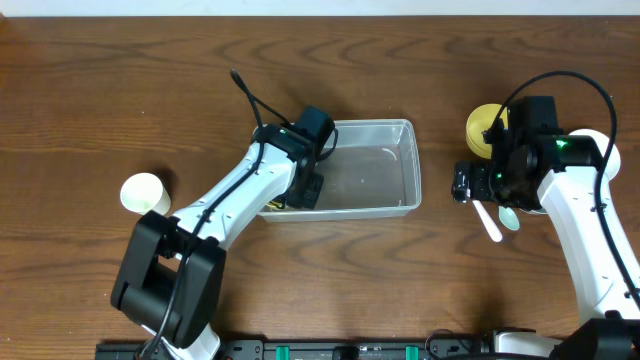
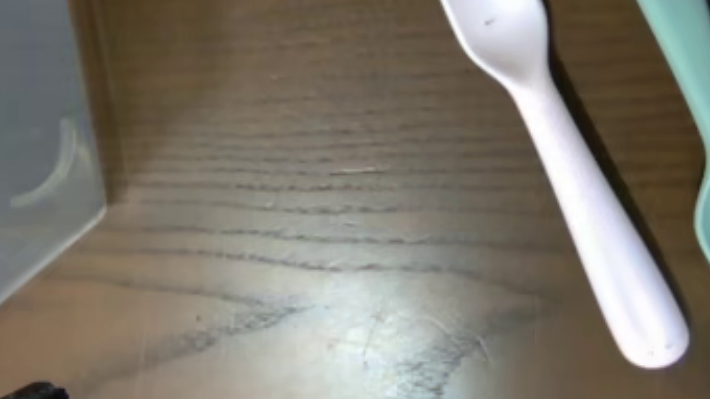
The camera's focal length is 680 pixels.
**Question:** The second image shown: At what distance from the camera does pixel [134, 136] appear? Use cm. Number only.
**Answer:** 22.6

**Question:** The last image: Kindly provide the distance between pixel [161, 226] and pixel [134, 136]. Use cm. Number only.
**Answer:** 3.2

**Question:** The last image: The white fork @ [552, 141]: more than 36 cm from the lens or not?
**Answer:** nope

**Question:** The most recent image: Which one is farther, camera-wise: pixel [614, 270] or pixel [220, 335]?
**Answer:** pixel [220, 335]

